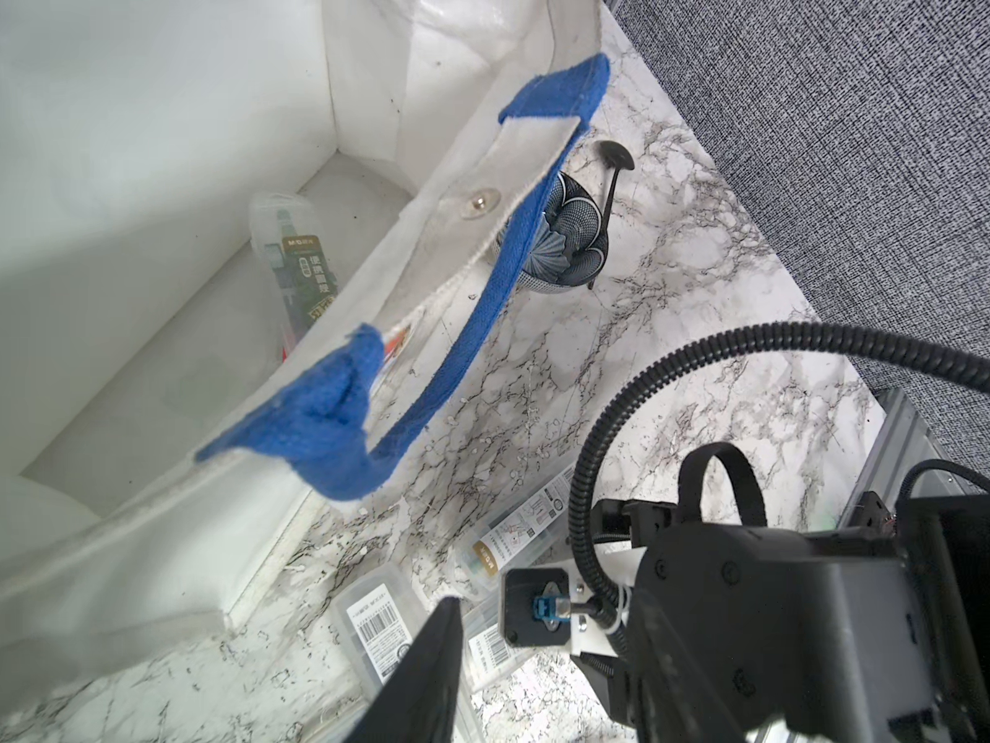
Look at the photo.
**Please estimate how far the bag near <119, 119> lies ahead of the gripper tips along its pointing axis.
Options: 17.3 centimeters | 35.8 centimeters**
17.3 centimeters

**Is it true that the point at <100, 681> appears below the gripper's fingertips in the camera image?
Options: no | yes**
yes

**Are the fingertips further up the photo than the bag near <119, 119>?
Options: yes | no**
no

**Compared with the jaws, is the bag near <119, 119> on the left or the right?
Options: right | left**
left

